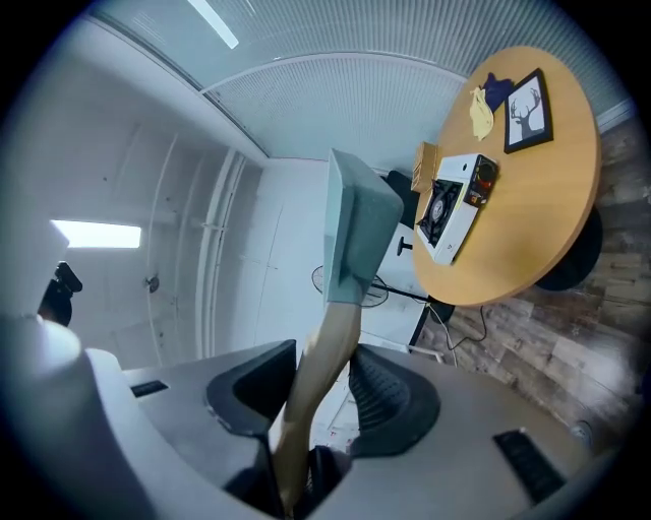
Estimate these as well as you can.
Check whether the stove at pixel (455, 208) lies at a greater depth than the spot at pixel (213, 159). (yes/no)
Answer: No.
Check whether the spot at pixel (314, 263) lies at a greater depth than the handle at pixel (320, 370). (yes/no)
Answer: Yes.
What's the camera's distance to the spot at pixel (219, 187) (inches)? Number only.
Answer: 58.5
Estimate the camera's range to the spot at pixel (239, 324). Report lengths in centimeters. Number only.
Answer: 211.5
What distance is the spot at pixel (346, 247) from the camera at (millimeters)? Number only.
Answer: 86
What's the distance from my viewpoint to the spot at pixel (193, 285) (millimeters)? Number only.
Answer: 1631
